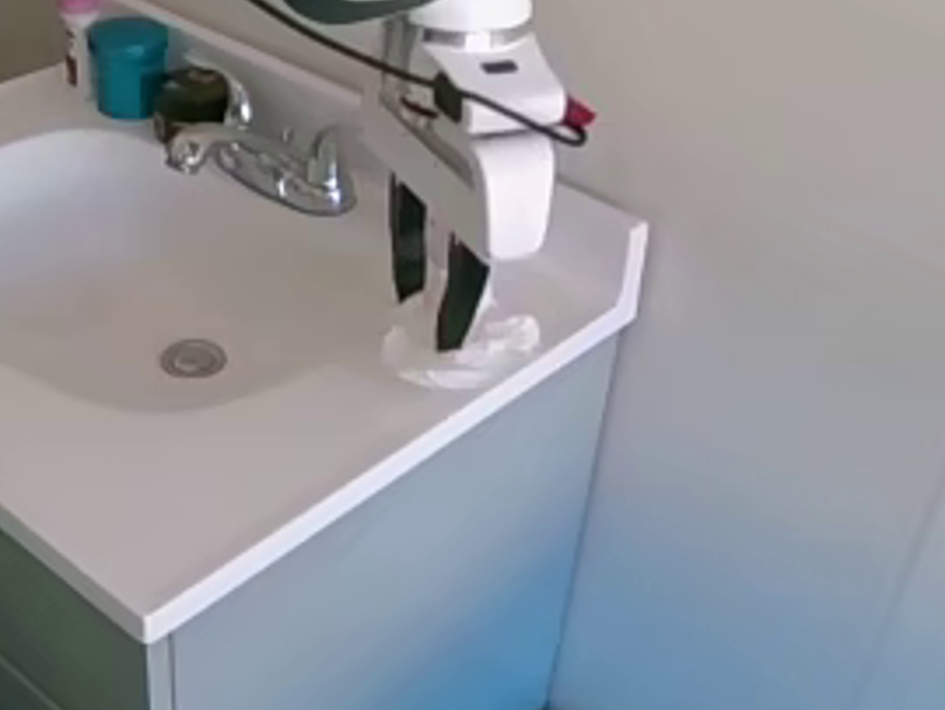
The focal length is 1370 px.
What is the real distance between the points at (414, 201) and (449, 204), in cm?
9.1
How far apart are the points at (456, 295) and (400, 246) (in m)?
0.09
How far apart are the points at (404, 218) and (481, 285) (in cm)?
8.8
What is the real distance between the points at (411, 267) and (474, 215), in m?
0.15
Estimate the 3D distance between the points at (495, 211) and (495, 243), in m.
0.02
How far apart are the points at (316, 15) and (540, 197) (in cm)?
16.6
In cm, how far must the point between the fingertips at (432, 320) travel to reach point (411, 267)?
4.2
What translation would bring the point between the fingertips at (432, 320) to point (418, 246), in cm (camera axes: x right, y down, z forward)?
-0.9, -5.1, 0.8
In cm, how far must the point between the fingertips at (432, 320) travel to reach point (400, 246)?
5.5
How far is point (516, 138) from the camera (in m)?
0.78
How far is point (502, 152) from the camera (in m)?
0.78
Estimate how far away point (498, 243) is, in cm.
79.5
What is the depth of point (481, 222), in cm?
79.2
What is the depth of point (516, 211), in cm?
79.0
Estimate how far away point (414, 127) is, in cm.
87.1
